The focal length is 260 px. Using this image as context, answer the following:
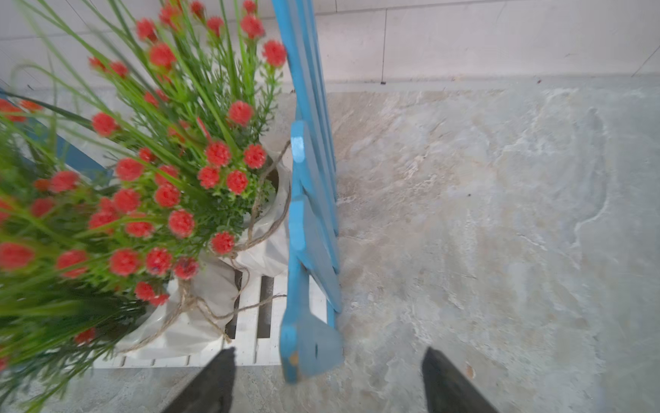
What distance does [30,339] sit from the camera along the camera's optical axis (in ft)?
0.324

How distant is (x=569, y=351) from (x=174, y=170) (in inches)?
11.87

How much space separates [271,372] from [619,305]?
30.1 centimetres

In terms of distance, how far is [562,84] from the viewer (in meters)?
0.320

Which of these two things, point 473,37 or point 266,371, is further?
point 473,37

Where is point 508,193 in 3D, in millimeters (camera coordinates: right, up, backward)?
(186, 12, -267)

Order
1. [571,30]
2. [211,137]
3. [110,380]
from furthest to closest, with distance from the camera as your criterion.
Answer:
1. [571,30]
2. [110,380]
3. [211,137]

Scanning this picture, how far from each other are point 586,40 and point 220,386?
46.8cm

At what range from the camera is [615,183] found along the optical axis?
0.845 feet

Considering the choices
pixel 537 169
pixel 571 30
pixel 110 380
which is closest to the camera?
pixel 110 380

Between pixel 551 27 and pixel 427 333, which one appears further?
pixel 551 27

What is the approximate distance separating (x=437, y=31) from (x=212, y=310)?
37.9 cm

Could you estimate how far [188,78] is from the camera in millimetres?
108

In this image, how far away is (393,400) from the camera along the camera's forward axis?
0.664 feet

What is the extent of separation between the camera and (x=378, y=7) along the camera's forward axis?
0.309 meters

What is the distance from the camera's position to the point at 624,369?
193 millimetres

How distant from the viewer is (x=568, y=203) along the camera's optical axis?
0.255 meters

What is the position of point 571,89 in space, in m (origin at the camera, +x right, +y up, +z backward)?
(0.293, 0.132, -0.315)

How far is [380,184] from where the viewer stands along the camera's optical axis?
29.2 cm

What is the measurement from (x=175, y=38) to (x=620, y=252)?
362 millimetres

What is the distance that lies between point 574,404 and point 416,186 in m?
0.205

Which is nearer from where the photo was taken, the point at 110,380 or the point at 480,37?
the point at 110,380

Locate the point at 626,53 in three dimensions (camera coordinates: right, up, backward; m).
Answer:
(0.350, 0.168, -0.310)
